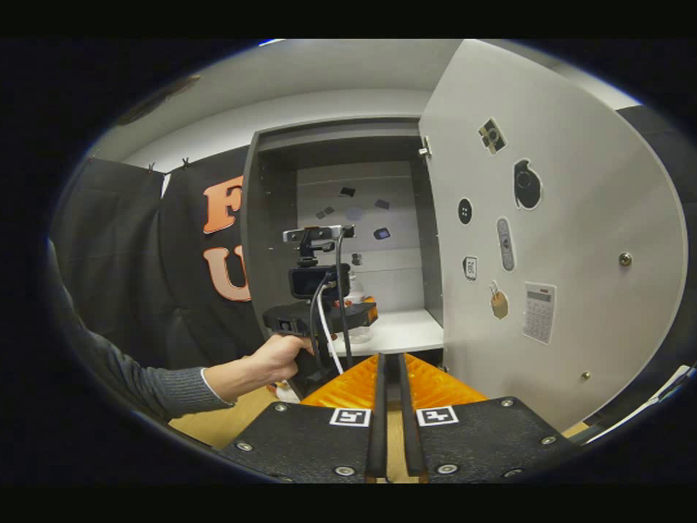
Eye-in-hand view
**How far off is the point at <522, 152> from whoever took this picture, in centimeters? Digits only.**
12.7

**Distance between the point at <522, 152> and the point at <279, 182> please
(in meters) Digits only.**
0.559

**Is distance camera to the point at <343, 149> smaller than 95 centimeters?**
Yep

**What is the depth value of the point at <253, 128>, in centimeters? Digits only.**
96.9

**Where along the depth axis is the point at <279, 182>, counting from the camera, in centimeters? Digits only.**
56.3

